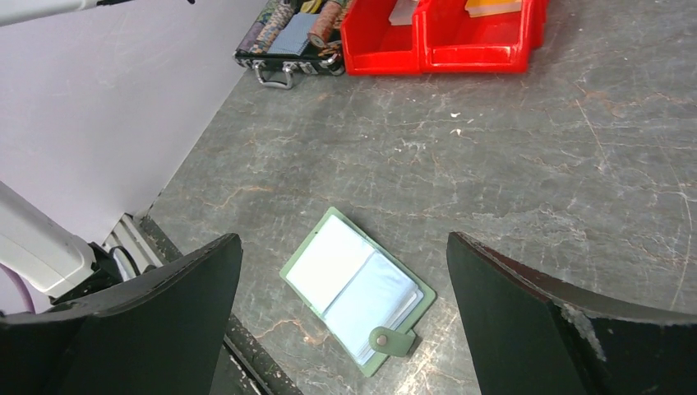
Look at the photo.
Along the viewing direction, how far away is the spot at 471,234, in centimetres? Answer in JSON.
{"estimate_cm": 34.5}
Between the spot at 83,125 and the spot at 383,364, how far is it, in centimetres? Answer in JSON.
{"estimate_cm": 65.4}
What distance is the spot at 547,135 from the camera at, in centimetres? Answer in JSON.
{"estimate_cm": 34.7}
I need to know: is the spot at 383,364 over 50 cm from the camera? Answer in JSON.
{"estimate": false}
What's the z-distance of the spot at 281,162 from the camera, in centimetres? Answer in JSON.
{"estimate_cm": 54.5}
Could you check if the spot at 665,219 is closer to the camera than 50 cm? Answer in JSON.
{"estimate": true}
